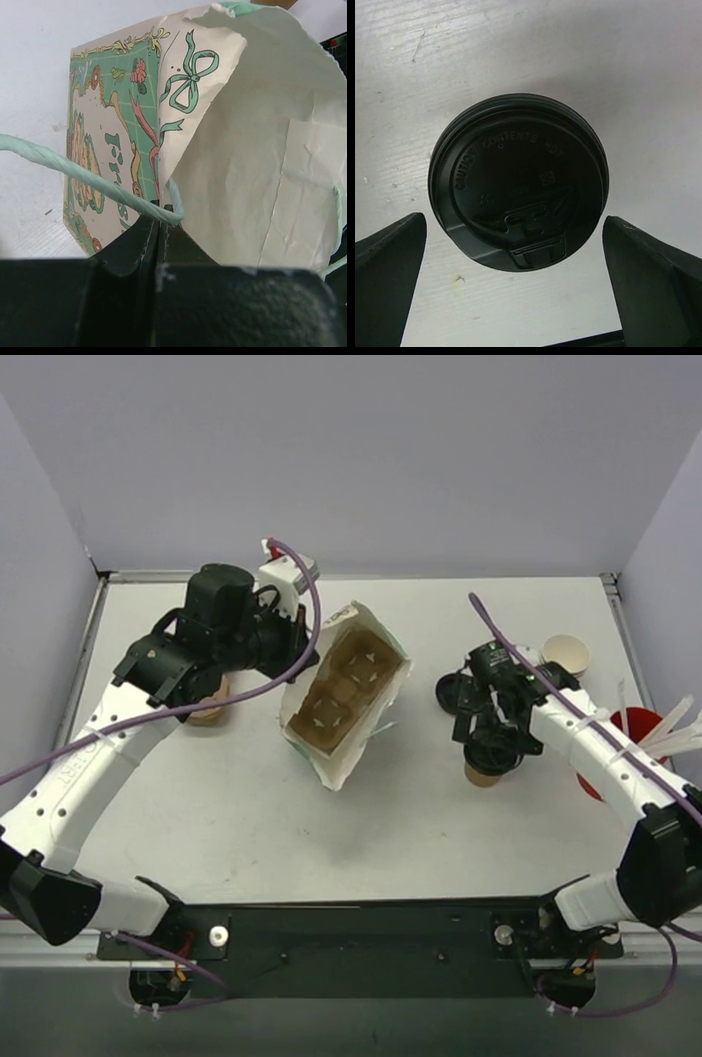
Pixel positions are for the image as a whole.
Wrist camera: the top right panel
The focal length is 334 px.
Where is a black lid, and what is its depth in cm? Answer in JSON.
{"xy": [519, 176], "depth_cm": 15.1}
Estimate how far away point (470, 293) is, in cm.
30.5
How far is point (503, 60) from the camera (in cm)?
22.4
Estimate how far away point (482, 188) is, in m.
0.153
